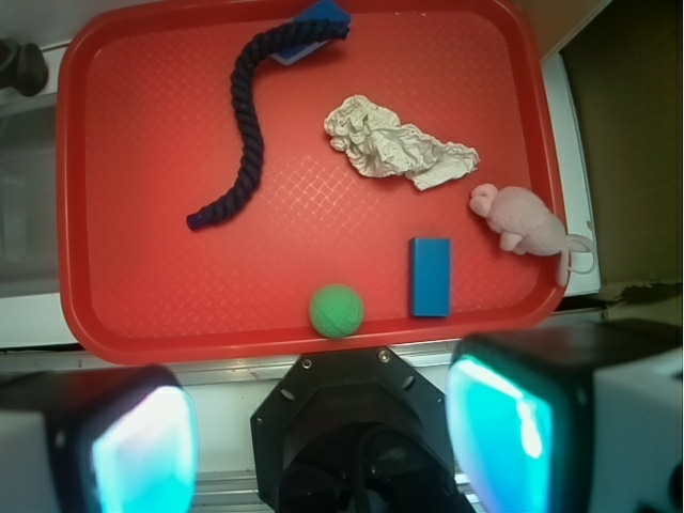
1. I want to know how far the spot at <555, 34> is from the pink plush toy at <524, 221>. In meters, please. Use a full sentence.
The estimated distance from the pink plush toy at <524, 221> to the spot at <555, 34> is 0.157 meters.
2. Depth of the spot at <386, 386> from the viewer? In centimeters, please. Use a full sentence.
The z-distance from the camera to the spot at <386, 386> is 25.4 centimeters.
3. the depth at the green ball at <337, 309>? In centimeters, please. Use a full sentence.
The green ball at <337, 309> is at a depth of 24.8 centimeters.
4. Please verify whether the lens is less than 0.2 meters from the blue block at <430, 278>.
No.
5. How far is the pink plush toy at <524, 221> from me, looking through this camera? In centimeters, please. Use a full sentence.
The pink plush toy at <524, 221> appears at a camera distance of 25.2 centimeters.
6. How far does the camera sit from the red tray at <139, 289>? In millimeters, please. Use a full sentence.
In this image, the depth of the red tray at <139, 289> is roughly 276 millimeters.
